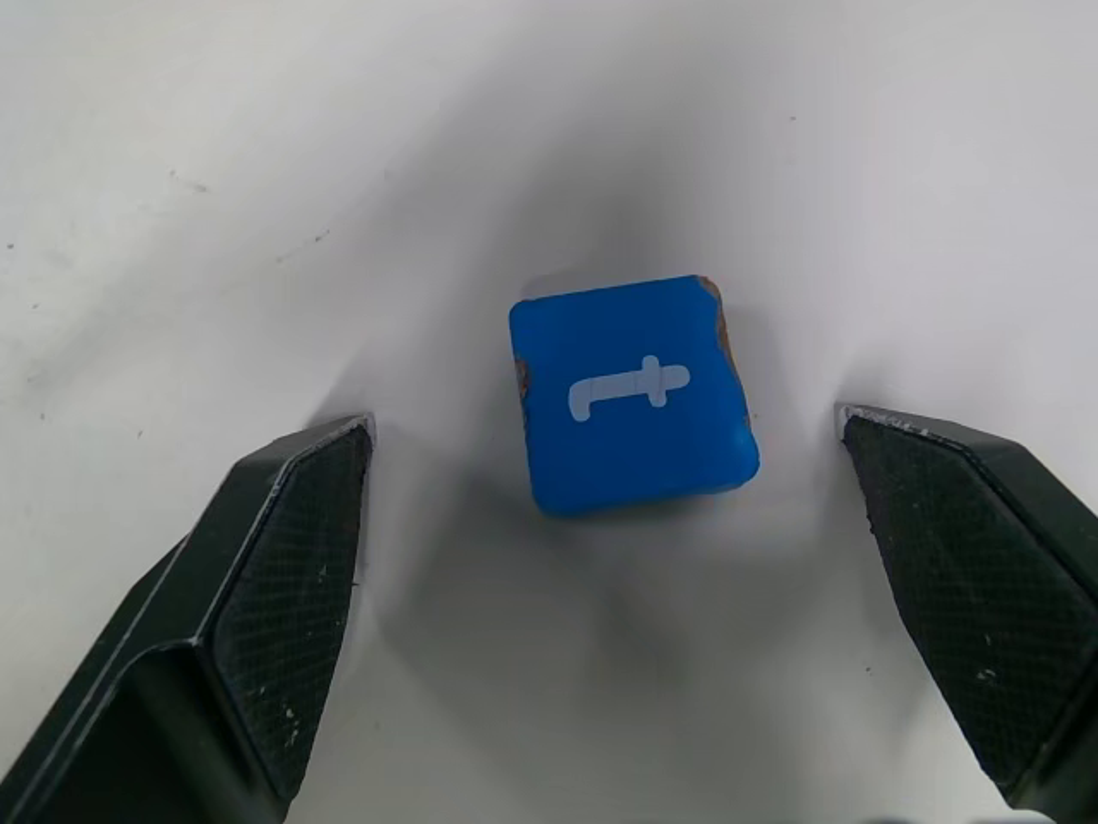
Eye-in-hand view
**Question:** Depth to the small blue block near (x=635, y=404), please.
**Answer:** Somewhere near 0.093 m.

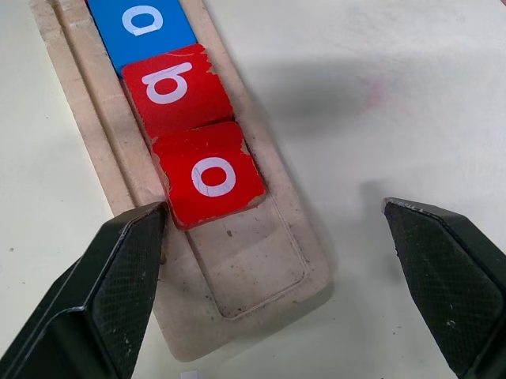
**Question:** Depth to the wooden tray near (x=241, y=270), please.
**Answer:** Somewhere near 0.115 m.

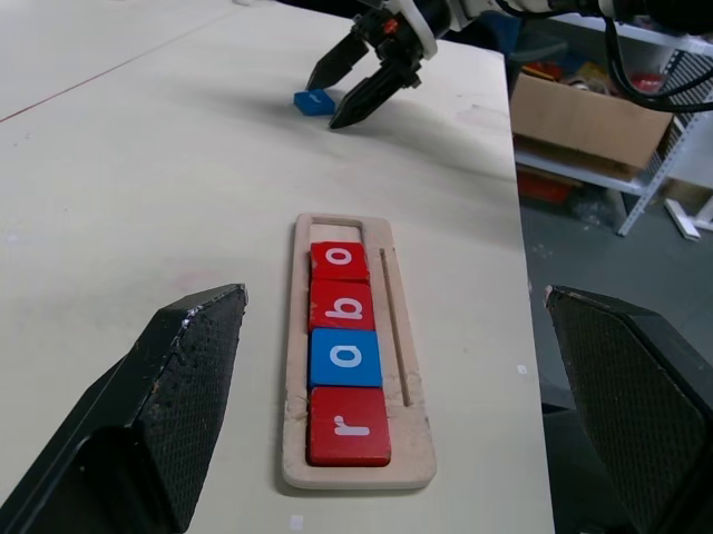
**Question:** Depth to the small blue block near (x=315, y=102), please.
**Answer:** Somewhere near 0.418 m.

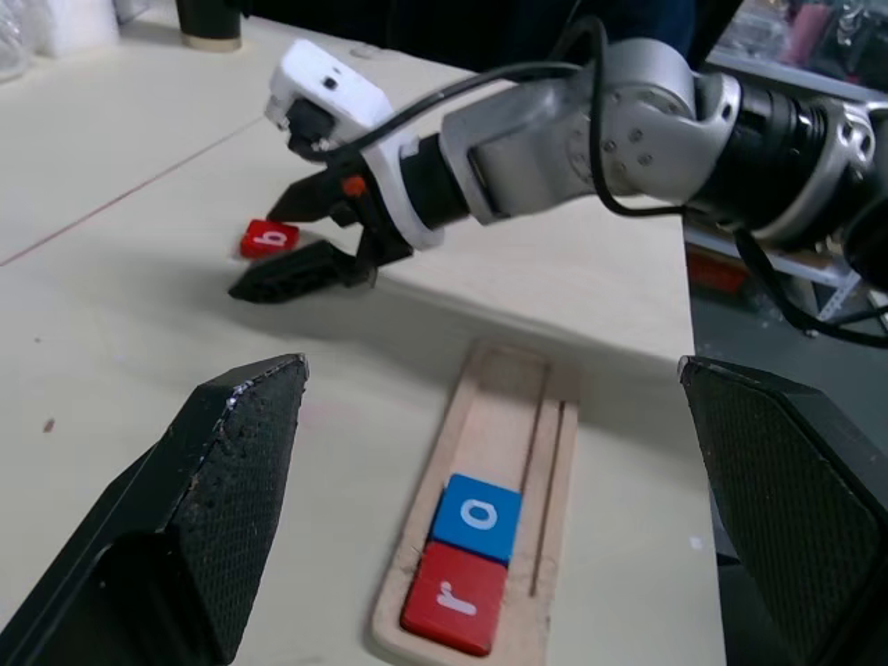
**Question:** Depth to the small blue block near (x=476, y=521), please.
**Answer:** Somewhere near 0.215 m.

